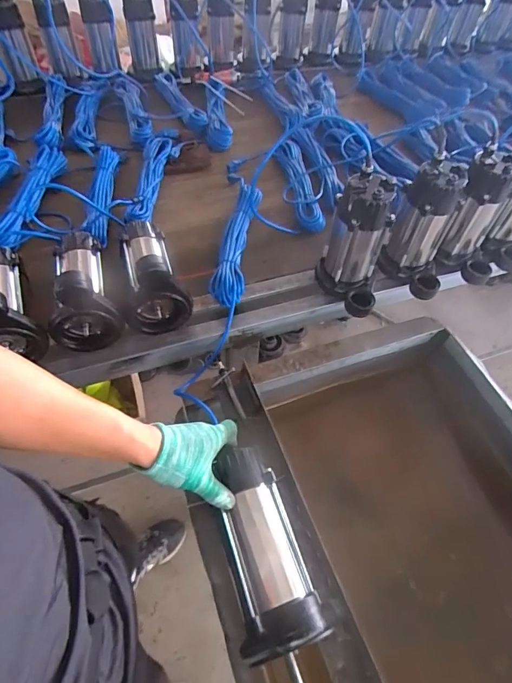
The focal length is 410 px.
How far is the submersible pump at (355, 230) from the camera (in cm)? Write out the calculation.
Edge pixels: (371, 164), (341, 300)
Real span ≈ 26.9 cm
Span in pixels = √((371 − 341)² + (300 − 164)²) = 139 px
Distance = focal length × real span / span in pixels = 410 × 26.9 / 139 = 79.3 cm
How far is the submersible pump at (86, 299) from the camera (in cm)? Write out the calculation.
Edge pixels: (64, 238), (100, 350)
Real span ≈ 21.9 cm
Span in pixels = √((100 − 64)² + (350 − 238)²) = 118 px
Distance = focal length × real span / span in pixels = 410 × 21.9 / 118 = 76.1 cm
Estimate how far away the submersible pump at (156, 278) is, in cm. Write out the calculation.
Edge pixels: (148, 221), (158, 335)
Real span ≈ 22.1 cm
Span in pixels = √((158 − 148)² + (335 − 221)²) = 114 px
Distance = focal length × real span / span in pixels = 410 × 22.1 / 114 = 79.5 cm
